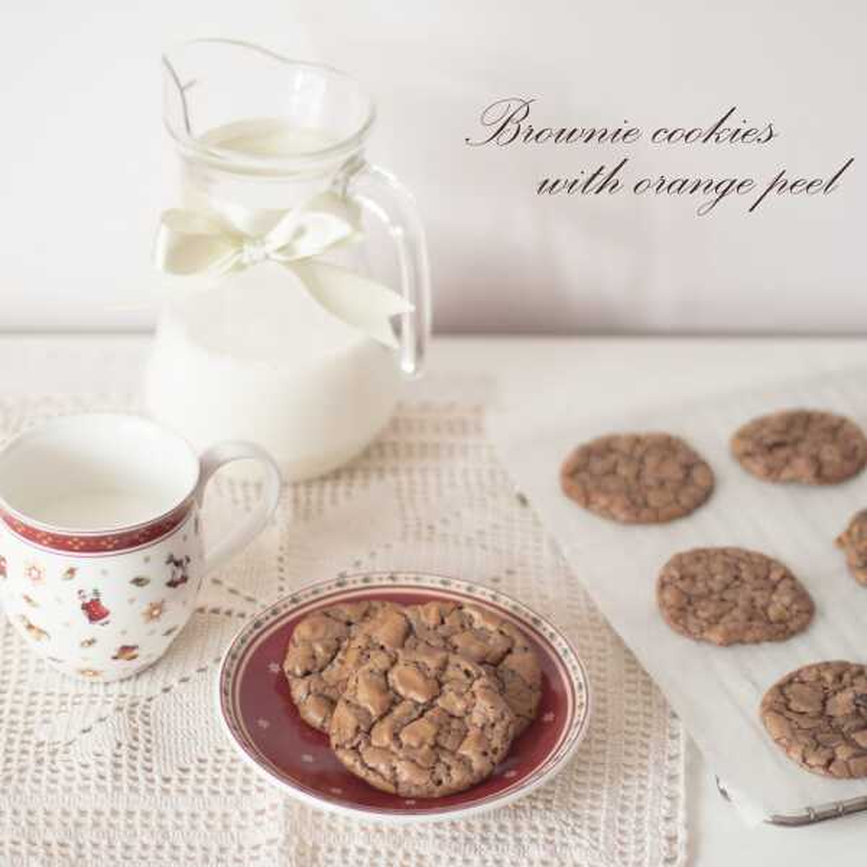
> is the brownie cookie located at <418, 714> thinner than 0.04 m across
A) Yes B) No
B
> is the glass pitcher located at <279, 260> thinner than 0.08 m across
A) Yes B) No
B
> How long would the red plate located at <312, 752> be if I held it up to a ruler?
A) 0.158 m B) 0.103 m C) 0.243 m D) 0.373 m
A
> How far apart, point to point, are the brownie cookie located at <418, 714> and the white ribbon bow located at <286, 250>?
A) 0.478 m B) 0.238 m
B
> Please report the distance between the lens and the pitcher handle located at <408, 255>.
A) 1.741 m B) 3.015 m C) 1.005 m
C
> Tell me how long the glass pitcher located at <279, 260> is, end to end.
A) 0.209 m B) 1.863 m C) 0.433 m D) 0.899 m
A
> Actual length of the white ribbon bow located at <286, 250>, please.
A) 0.237 m B) 0.454 m C) 0.124 m
C
